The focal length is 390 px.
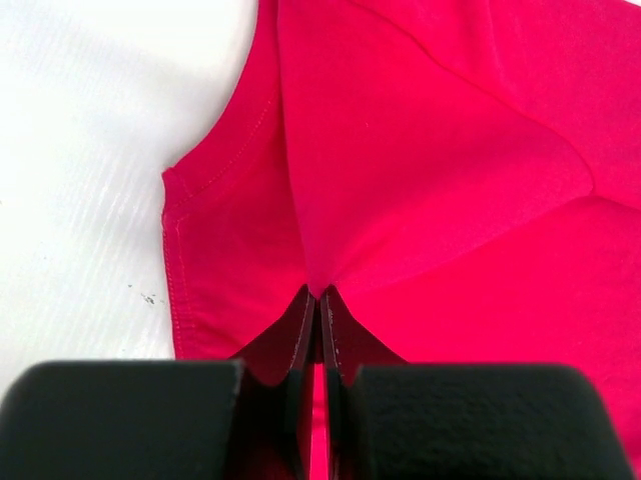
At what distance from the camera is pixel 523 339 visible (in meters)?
0.25

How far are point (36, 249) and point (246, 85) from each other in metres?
0.13

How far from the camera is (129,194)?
19.2cm

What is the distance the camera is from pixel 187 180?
0.20 m

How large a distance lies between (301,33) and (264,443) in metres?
0.20

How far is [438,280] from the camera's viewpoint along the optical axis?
236mm

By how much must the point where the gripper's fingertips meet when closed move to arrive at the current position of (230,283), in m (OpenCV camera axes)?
(-0.047, 0.003, 0.060)

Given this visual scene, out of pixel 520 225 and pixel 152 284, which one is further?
pixel 520 225

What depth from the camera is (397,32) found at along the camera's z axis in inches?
8.11

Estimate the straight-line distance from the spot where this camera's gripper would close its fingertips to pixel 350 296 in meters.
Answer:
0.07

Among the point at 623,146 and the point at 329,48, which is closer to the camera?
the point at 329,48

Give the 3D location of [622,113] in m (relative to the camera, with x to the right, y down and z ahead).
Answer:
(0.180, -0.080, 0.233)

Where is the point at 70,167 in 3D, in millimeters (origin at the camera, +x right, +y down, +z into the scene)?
(-121, -38, 186)

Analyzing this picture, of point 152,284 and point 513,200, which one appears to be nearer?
point 152,284

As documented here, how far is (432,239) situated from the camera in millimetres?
217

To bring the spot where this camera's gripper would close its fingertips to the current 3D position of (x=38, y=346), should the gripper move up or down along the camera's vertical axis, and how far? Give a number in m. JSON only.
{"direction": "down", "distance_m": 0.032}

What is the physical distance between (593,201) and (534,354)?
0.10 m

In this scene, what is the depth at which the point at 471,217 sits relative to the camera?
8.67 inches

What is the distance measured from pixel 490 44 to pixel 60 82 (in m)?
0.22

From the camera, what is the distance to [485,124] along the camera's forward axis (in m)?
0.22

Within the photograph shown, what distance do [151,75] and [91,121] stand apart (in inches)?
1.42

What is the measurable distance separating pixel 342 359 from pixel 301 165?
0.469 ft

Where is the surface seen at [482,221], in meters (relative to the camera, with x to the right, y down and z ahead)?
(0.091, -0.014, 0.223)

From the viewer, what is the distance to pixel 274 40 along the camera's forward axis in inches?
7.79

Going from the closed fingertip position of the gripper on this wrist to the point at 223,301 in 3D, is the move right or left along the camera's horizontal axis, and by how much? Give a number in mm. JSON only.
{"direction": "left", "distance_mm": 51}
